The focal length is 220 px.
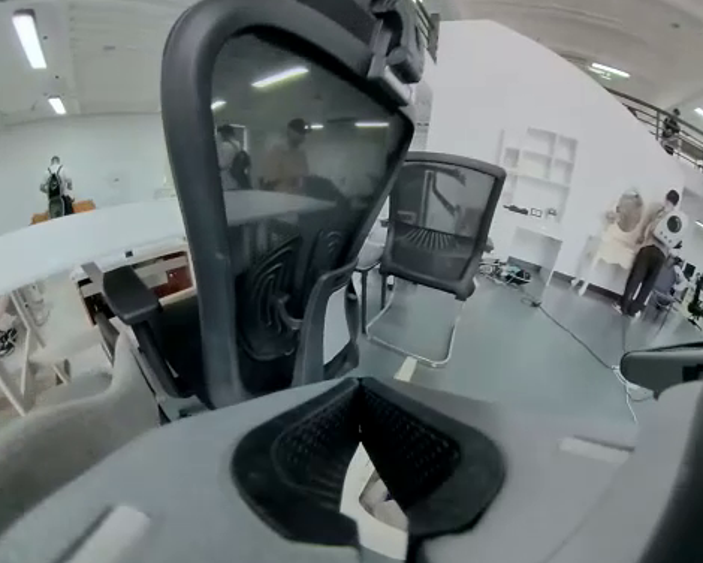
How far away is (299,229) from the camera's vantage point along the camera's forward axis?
37.5 cm

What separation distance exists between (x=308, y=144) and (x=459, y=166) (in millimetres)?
694

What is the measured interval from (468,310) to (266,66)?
6.123ft

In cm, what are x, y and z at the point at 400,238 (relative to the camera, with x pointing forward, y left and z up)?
(109.4, -24.2, 21.2)

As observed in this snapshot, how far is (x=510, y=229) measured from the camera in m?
2.351

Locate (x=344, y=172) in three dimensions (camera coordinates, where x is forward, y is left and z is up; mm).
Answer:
(378, 13, 195)

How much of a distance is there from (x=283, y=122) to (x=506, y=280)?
8.857 ft

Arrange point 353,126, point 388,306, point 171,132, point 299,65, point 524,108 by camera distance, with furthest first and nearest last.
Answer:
point 524,108
point 388,306
point 353,126
point 299,65
point 171,132

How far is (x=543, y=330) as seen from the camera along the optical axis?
145.2 centimetres

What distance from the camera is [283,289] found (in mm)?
430

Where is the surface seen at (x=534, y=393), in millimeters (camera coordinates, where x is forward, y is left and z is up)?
(936, -960, -606)

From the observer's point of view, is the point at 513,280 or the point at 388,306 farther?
the point at 513,280

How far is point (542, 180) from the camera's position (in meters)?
2.255

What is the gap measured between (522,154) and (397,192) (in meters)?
2.740

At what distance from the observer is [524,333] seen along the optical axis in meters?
1.412

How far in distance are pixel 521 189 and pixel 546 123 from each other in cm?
97.9

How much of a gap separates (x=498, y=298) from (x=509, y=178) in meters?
1.822

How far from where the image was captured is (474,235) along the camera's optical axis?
89.7cm

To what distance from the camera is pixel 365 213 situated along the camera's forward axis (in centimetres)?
54.6

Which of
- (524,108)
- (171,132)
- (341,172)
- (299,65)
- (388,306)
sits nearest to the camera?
(171,132)

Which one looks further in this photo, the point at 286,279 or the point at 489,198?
the point at 489,198

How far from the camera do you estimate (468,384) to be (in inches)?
39.95
